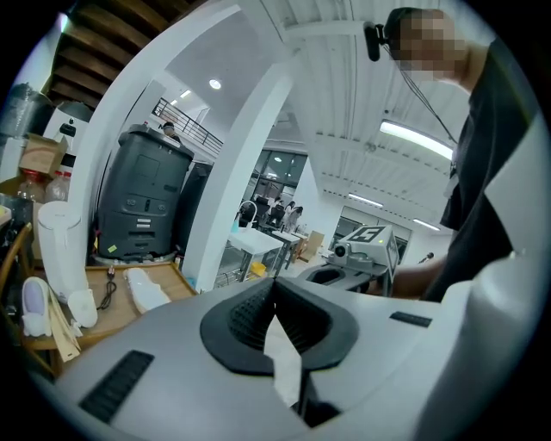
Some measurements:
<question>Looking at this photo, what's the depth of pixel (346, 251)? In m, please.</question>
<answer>It's roughly 0.180 m from the lens.</answer>
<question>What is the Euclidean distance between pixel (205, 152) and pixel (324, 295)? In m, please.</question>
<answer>6.955 m</answer>
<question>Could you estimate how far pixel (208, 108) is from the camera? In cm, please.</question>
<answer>I'd estimate 417.4 cm.</answer>
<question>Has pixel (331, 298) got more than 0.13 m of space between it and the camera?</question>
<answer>No</answer>
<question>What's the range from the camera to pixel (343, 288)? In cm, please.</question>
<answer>12.0 cm or so.</answer>
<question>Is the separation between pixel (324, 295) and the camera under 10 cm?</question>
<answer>Yes</answer>
